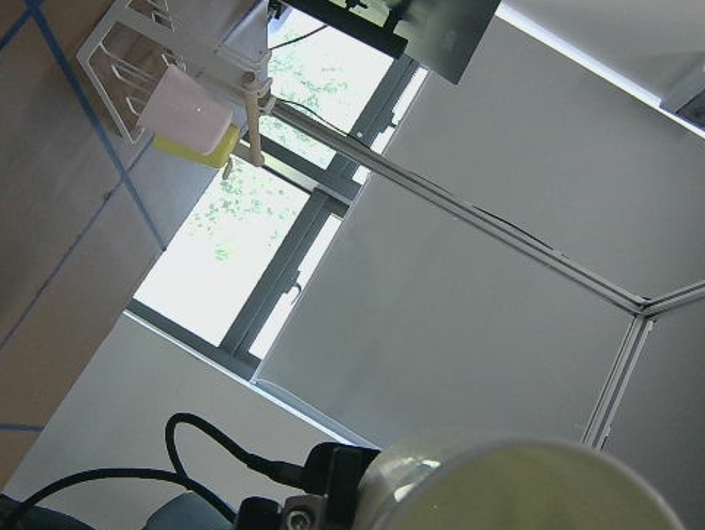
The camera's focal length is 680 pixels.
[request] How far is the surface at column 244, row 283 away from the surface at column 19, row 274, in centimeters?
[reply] Straight line: 196.2 centimeters.
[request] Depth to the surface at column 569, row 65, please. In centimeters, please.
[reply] 275.9 centimeters or so.
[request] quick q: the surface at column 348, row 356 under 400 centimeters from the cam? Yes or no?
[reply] yes
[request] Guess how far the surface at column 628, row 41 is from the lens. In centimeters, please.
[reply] 254.2 centimeters, roughly.
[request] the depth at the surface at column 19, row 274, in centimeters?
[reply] Maybe 83.0 centimeters.
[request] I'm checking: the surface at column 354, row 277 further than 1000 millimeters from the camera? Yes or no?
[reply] yes
